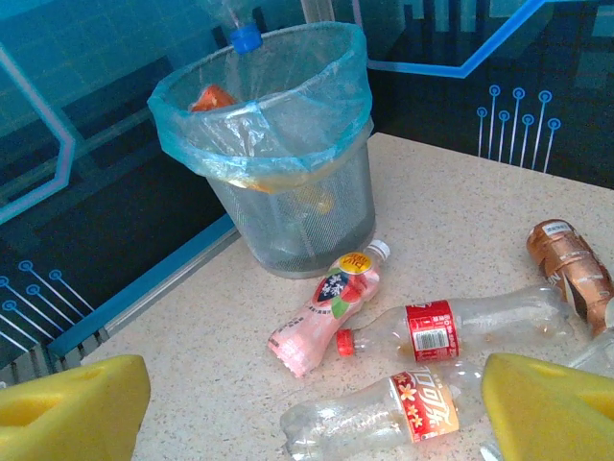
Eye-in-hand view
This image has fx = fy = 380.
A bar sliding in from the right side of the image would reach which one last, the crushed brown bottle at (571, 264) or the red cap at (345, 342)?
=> the red cap
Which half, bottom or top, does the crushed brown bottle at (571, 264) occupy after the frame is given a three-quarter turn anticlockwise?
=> bottom
